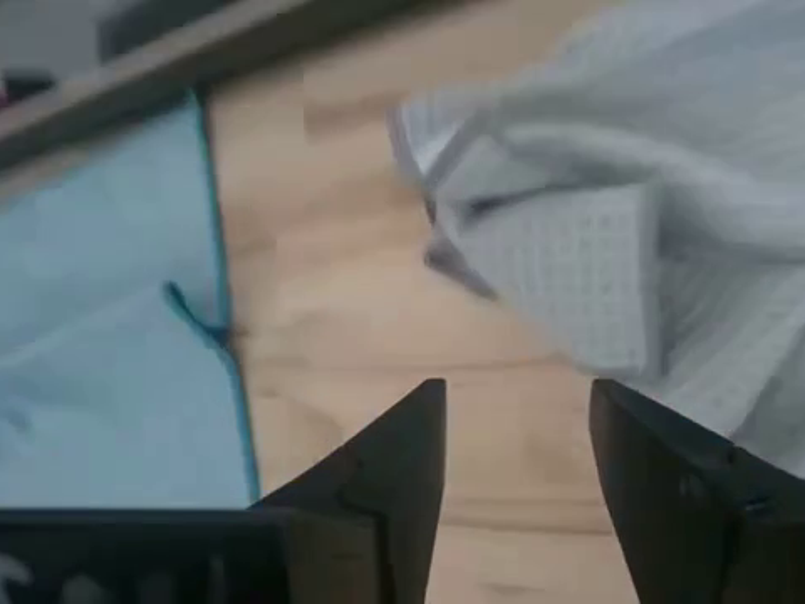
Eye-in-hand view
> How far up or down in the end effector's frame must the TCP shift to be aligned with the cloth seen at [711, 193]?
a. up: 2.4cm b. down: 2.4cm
a
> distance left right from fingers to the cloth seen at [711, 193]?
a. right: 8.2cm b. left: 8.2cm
a
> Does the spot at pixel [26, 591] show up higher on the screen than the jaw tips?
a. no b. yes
a
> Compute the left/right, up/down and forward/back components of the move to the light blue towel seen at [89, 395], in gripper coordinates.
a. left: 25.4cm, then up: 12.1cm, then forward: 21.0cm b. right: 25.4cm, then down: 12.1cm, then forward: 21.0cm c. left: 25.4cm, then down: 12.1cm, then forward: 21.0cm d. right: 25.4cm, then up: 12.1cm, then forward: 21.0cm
c
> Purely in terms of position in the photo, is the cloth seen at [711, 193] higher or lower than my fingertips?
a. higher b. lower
a
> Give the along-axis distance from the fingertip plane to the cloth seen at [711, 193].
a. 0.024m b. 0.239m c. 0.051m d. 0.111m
d
